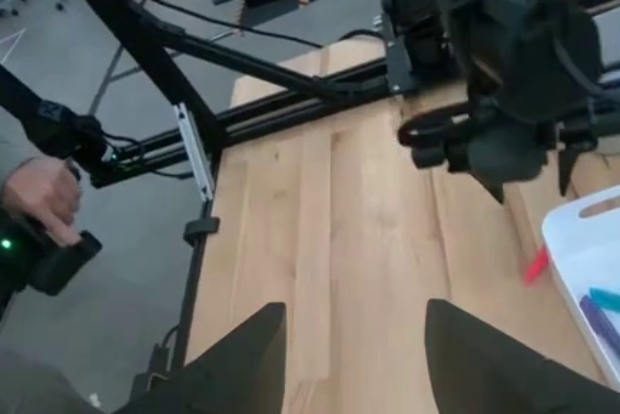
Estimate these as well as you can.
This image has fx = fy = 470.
Check whether the purple marker @ (597, 318) sits less than 86 cm away from the jaw tips. yes
